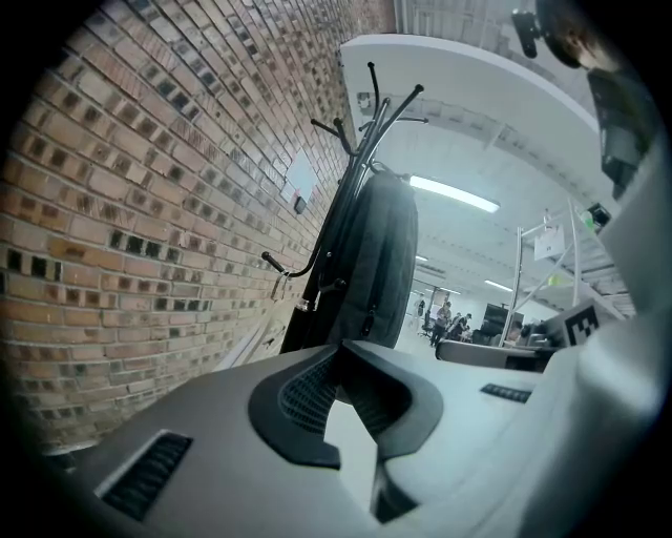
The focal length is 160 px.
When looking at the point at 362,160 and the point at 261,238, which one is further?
the point at 261,238

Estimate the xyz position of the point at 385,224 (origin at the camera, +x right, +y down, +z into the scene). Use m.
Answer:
(0.070, -0.064, 0.224)

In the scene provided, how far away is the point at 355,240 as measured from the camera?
25.8 cm

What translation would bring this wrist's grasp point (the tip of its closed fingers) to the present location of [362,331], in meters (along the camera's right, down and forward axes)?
(0.027, 0.037, 0.103)

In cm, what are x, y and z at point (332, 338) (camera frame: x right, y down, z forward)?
(-0.8, 10.6, 22.3)

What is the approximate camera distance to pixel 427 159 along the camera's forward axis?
1642mm

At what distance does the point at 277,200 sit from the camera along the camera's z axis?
77.9cm

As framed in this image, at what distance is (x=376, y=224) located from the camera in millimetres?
226

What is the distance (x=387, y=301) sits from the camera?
0.21 m

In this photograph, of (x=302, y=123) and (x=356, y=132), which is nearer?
(x=302, y=123)

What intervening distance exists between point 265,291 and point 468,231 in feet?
12.18

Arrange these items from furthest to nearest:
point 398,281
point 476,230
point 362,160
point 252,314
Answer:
point 476,230 > point 252,314 > point 362,160 > point 398,281

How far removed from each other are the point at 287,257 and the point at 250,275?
1.044ft

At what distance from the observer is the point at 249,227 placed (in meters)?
0.67

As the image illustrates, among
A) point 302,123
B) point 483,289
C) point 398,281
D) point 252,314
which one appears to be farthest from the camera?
point 483,289

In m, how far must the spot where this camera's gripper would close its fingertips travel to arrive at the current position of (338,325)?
0.12

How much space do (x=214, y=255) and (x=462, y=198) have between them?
2.30 meters

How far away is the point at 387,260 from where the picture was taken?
21.4 centimetres

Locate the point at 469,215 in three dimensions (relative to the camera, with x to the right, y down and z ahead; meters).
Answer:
(2.338, -0.917, 2.270)

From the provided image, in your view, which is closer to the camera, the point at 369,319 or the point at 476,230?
the point at 369,319

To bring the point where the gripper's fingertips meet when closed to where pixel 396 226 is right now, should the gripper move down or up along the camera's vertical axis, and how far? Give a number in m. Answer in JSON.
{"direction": "up", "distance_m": 0.113}

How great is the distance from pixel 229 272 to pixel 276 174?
1.725 feet

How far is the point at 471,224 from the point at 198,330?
12.570 feet

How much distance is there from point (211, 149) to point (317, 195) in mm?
816

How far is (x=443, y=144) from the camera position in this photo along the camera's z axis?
1.32 meters

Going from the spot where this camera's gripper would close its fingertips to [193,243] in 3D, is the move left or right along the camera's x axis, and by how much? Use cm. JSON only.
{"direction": "left", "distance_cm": 52.0}

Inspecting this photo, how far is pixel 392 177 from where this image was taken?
263mm
